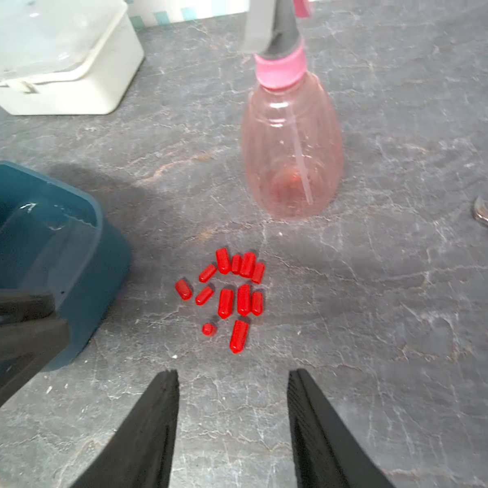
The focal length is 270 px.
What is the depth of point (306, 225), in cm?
26.1
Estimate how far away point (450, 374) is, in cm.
18.7
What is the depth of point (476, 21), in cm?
31.4
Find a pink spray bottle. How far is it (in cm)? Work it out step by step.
Pixel: (290, 138)
Edges: (245, 109), (333, 109)
Size in pixels = 333 − 245 = 88 px
Real size ≈ 6.4 cm
Distance = focal length × real size / size in pixels = 270 × 6.4 / 88 = 19.6 cm
